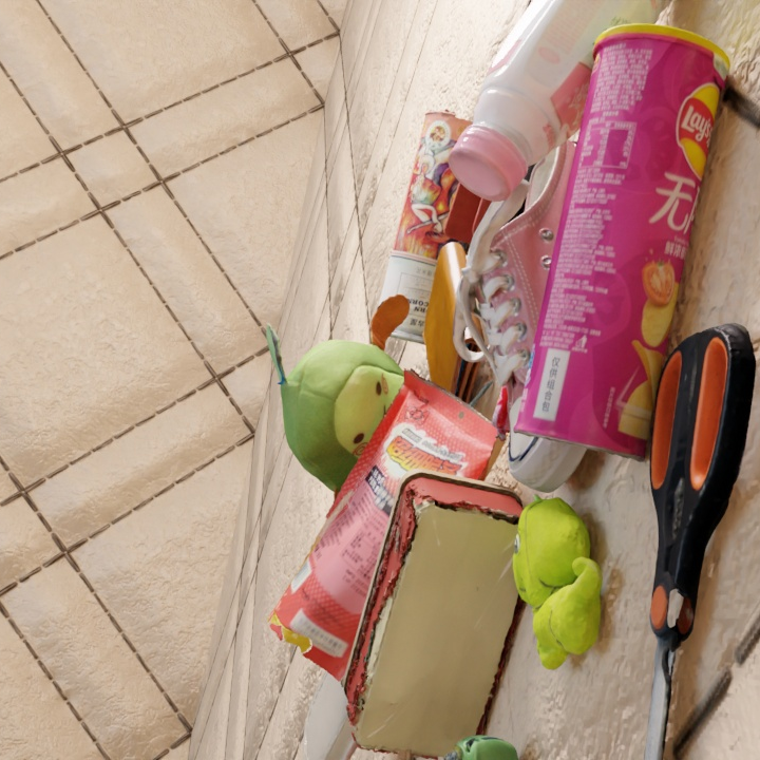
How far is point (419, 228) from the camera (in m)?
0.886
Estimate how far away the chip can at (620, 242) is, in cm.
50.0
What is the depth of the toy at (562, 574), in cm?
53.2
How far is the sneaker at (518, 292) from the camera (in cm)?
59.5
